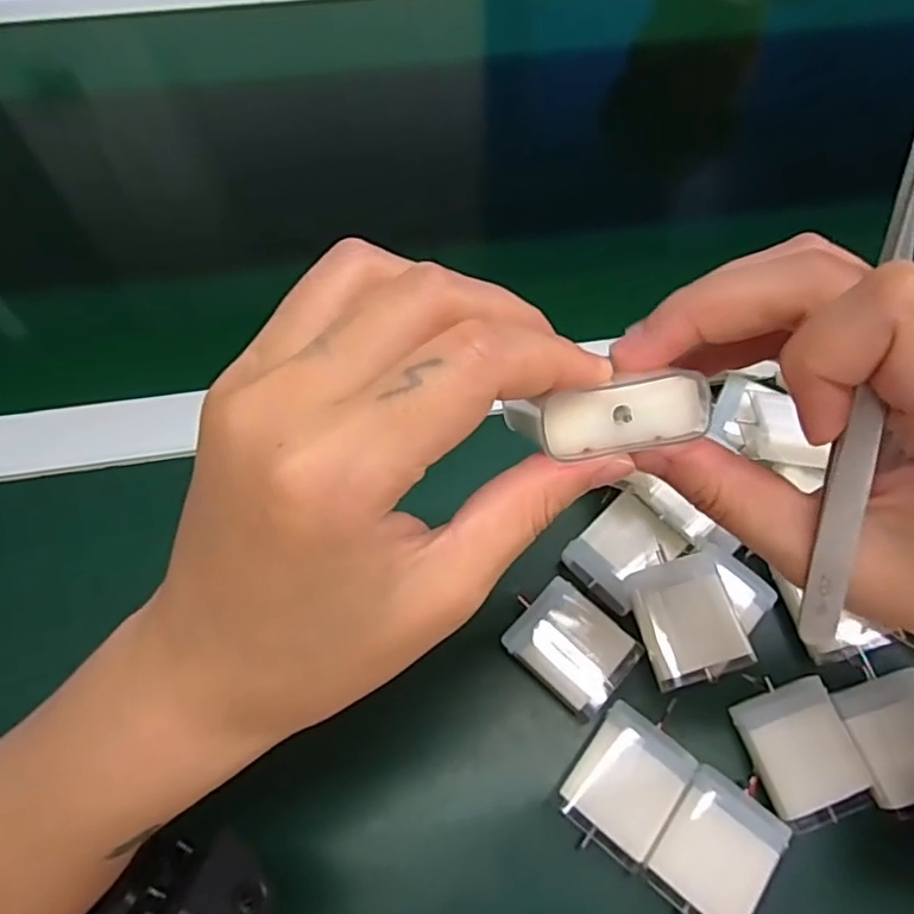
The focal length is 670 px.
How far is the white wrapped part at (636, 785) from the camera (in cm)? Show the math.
Edge pixels: (658, 727), (589, 838)
True size ≈ 5.6 cm
Apparent size = sqrt((658 - 589)^2 + (838 - 727)^2) = 131 px
Distance = focal length * true size / apparent size = 670 * 5.6 / 131 = 28.6 cm
